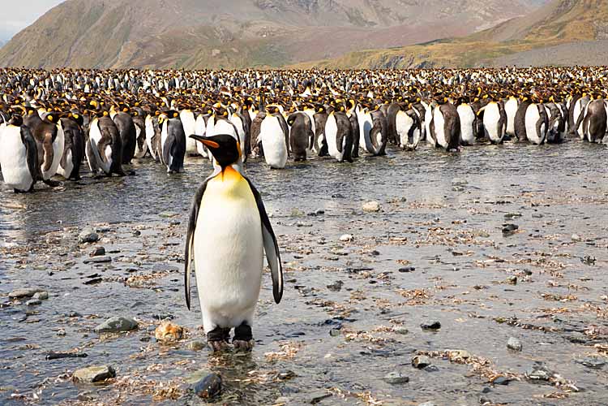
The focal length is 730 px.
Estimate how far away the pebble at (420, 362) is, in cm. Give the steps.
Opposite edges: (411, 362), (430, 362)
Physical size ≈ 11.5 cm
Size in the image = 430 - 411 = 19 px
Distance = focal length · physical size / size in the image = 730 · 11.5 / 19 = 441.8 cm
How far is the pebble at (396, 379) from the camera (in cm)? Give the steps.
Opposite edges: (383, 378), (409, 378)
Physical size ≈ 14.8 cm
Size in the image = 409 - 383 = 26 px
Distance = focal length · physical size / size in the image = 730 · 14.8 / 26 = 415.5 cm
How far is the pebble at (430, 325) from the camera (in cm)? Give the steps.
Opposite edges: (420, 327), (441, 325)
Physical size ≈ 13.9 cm
Size in the image = √((441 - 420)² + (327 - 325)²) = 21 px
Distance = focal length · physical size / size in the image = 730 · 13.9 / 21 = 483.2 cm
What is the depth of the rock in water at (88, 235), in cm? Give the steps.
Opposite edges: (77, 237), (99, 237)
Physical size ≈ 23.8 cm
Size in the image = 99 - 77 = 22 px
Distance = focal length · physical size / size in the image = 730 · 23.8 / 22 = 789.7 cm
